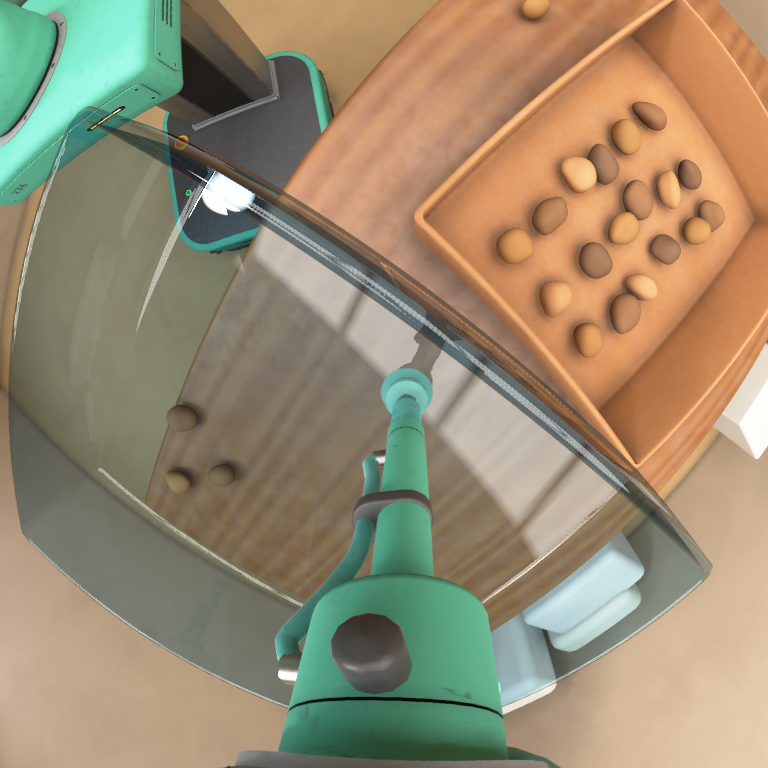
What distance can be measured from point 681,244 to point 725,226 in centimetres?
13.2

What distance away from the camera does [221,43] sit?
43.1 cm

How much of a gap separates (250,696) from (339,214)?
6.260 feet

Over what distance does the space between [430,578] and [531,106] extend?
0.387m

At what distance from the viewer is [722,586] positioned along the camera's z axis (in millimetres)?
875

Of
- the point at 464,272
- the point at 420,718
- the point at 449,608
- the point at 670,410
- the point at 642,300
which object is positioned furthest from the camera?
the point at 642,300

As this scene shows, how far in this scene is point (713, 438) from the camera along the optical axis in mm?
1309

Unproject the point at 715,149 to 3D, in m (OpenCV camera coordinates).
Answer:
(0.578, -0.409, 0.350)

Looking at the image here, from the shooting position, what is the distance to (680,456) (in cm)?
56.5

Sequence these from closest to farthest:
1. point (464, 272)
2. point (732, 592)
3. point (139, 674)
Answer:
point (464, 272) < point (732, 592) < point (139, 674)

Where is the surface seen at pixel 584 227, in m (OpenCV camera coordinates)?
(0.286, -0.223, 0.433)

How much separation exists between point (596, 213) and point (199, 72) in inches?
32.17

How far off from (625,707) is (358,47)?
2776 millimetres

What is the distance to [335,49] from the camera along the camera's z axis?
86.9 centimetres

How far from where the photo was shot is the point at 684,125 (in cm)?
34.7

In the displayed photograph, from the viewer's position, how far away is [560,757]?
0.899 metres

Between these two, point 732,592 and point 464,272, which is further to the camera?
point 732,592

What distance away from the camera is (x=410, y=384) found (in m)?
0.214

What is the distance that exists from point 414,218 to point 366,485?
0.263 metres

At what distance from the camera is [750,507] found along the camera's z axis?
3.096 ft

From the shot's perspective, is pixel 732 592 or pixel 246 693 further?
pixel 246 693

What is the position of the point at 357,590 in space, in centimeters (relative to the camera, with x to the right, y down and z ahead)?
(-0.6, 4.3, 6.8)
